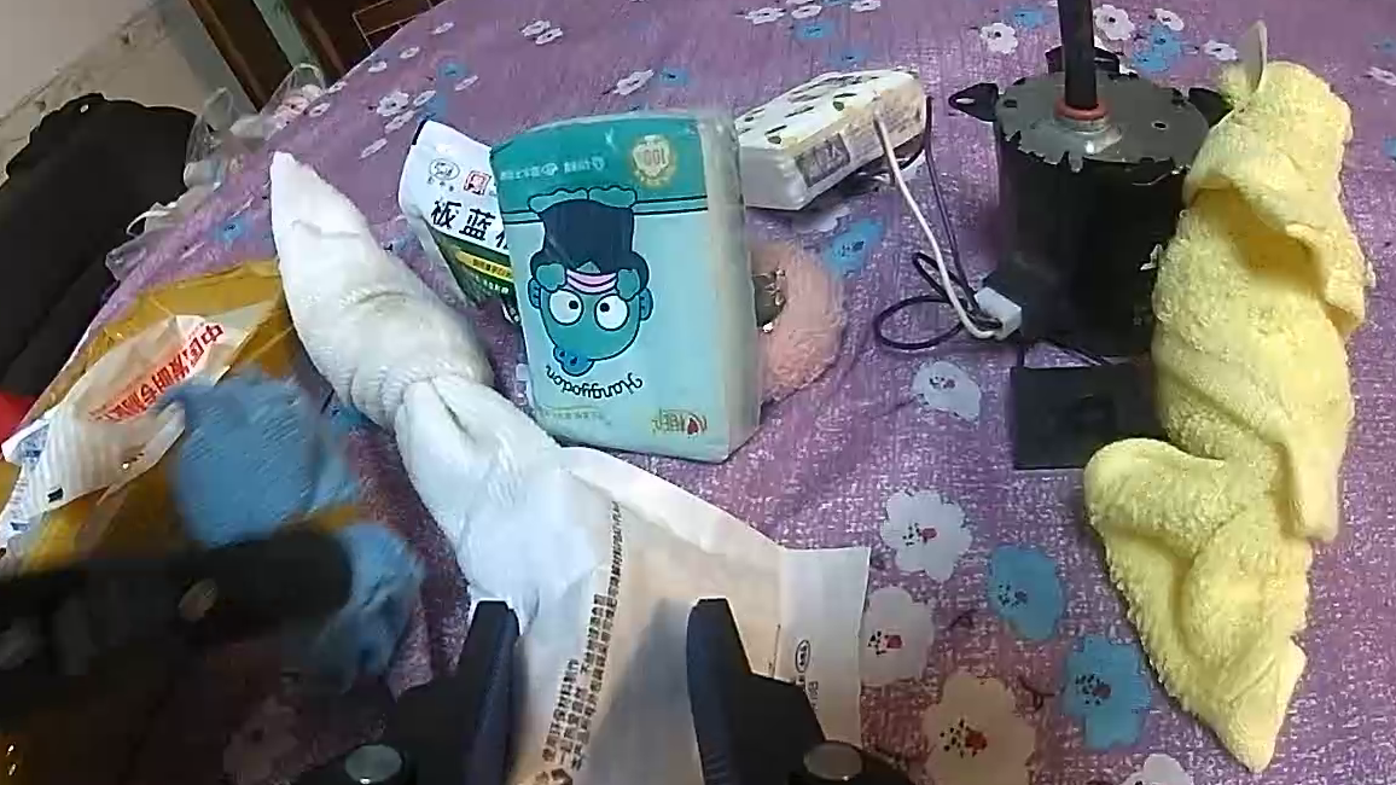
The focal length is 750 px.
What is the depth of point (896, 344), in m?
0.176
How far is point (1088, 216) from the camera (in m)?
0.130
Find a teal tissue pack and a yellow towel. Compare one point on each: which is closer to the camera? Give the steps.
Teal tissue pack: at (620, 209), depth ~ 14.6 cm
Yellow towel: at (1210, 552), depth ~ 9.4 cm
Compare the depths: 9.4 < 14.6
Closer: yellow towel
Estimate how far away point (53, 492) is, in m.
0.193
